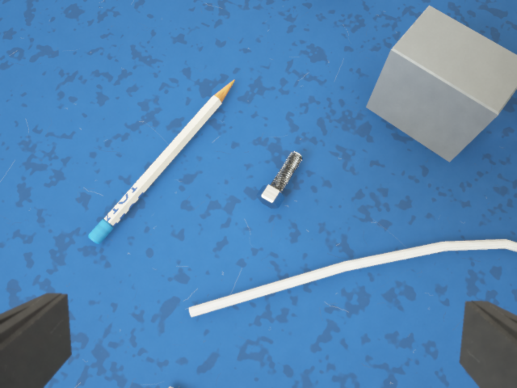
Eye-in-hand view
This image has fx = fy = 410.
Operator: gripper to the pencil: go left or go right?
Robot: Left
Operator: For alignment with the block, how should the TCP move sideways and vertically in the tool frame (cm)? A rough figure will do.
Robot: Right 9 centimeters; up 7 centimeters
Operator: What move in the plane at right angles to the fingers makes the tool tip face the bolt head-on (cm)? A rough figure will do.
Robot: Right 1 centimeter; up 2 centimeters
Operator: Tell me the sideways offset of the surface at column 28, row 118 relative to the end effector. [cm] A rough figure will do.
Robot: Left 15 centimeters
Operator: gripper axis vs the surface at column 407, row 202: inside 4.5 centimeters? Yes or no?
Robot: No
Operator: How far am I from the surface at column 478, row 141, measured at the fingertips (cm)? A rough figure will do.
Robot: Approximately 20 centimeters
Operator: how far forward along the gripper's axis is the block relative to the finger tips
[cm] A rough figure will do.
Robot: Approximately 11 centimeters
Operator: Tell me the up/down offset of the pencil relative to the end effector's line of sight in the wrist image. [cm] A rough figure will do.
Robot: Up 3 centimeters
